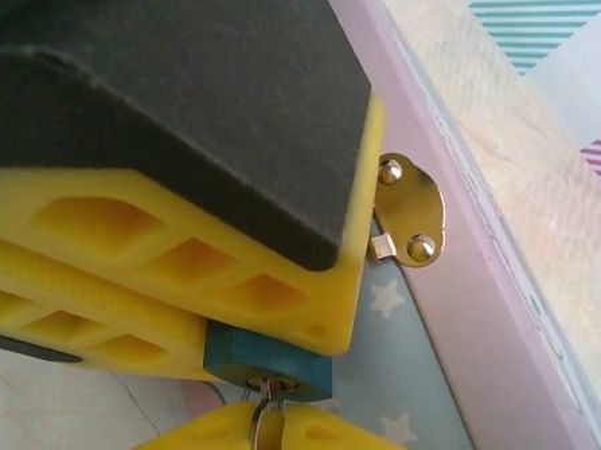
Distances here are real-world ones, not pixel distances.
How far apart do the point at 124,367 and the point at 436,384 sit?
0.189ft

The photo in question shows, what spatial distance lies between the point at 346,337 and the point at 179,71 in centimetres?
4.9

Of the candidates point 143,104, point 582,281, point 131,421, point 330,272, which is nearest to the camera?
point 143,104

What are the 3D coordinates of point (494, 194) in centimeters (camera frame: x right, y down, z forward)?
(12.6, -2.0, 35.7)

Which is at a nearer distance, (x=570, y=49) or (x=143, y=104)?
(x=143, y=104)

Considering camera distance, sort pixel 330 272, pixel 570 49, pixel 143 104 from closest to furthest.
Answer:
pixel 143 104 < pixel 330 272 < pixel 570 49

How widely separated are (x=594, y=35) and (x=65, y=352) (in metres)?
0.51

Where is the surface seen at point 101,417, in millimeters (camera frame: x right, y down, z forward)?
(-62, 60, 160)

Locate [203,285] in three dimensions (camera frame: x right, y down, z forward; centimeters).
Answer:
(-1.1, 0.7, 6.0)

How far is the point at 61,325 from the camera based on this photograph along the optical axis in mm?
71

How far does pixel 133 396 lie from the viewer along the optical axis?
0.17m

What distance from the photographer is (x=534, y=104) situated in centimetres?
47.2

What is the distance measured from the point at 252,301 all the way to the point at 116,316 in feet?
0.06

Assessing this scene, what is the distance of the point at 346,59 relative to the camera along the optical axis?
7.5 centimetres

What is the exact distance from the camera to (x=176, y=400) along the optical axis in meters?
0.17

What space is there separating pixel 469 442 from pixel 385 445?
0.105ft

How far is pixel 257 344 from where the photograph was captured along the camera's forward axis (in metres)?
0.08

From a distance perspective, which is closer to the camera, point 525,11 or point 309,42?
point 309,42

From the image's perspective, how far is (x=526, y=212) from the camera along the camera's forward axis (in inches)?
14.50

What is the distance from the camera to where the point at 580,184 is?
43.7cm

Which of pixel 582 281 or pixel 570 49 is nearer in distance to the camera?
pixel 582 281

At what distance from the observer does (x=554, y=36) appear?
0.48 metres

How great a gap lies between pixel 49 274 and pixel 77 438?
0.12 meters
